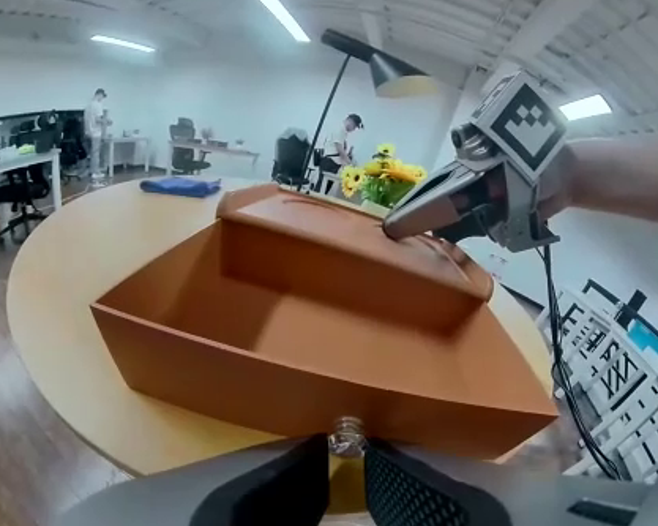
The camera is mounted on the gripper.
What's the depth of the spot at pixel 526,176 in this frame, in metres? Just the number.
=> 0.149
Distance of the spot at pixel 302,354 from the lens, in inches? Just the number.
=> 5.7
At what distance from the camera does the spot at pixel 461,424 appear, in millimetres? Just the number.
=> 90
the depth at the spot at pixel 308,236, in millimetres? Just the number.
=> 182
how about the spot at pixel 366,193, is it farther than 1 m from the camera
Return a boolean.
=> False
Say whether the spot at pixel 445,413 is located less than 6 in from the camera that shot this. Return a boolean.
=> True
